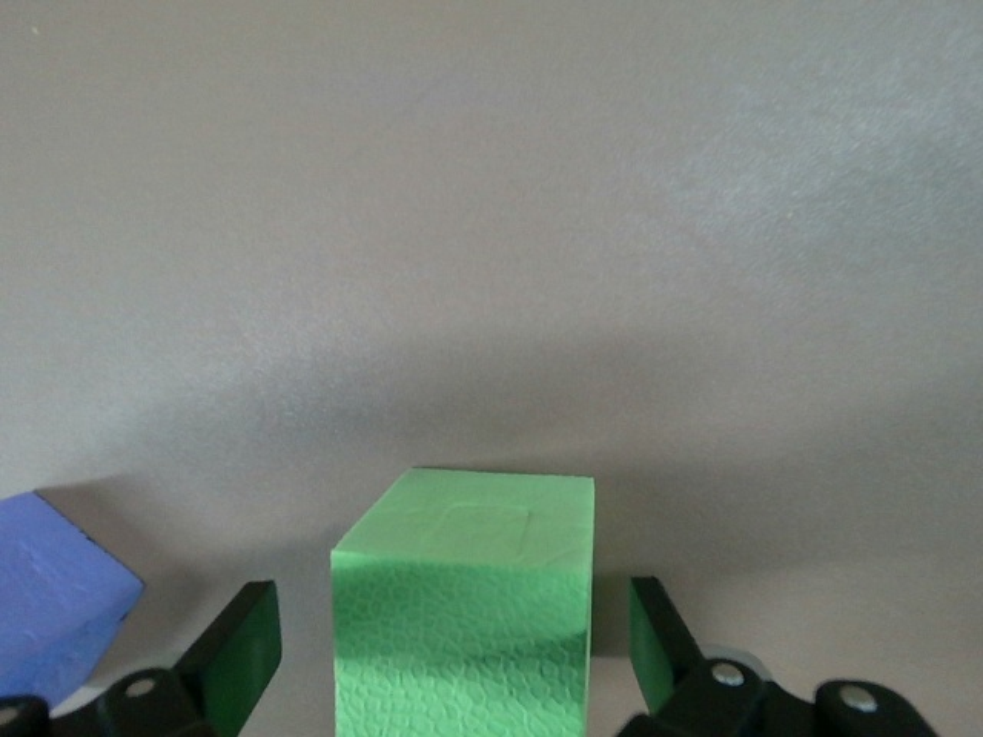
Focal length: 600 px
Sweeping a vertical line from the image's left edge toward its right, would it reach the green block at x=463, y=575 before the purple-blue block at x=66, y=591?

No

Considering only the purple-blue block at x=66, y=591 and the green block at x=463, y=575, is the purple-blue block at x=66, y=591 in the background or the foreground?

The background

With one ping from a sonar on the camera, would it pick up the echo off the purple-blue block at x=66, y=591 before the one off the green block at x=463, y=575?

No

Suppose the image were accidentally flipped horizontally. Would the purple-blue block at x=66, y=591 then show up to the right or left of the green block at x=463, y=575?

Right

